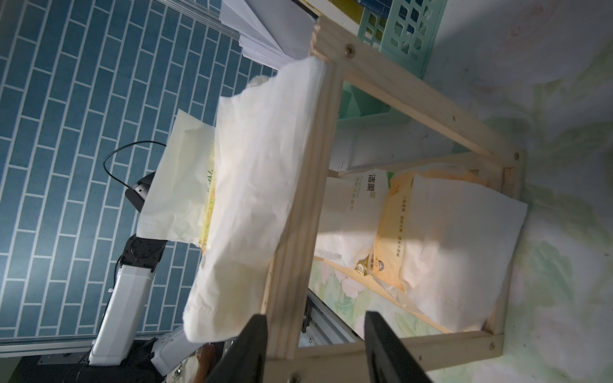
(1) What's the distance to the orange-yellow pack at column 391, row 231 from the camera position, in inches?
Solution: 8 in
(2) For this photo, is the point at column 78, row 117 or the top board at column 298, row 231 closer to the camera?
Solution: the top board at column 298, row 231
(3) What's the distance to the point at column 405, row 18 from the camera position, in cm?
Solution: 31 cm
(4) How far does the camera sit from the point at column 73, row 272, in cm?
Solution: 64 cm
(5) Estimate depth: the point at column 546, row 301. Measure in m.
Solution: 0.18 m
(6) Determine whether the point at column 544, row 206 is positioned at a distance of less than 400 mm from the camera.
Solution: yep
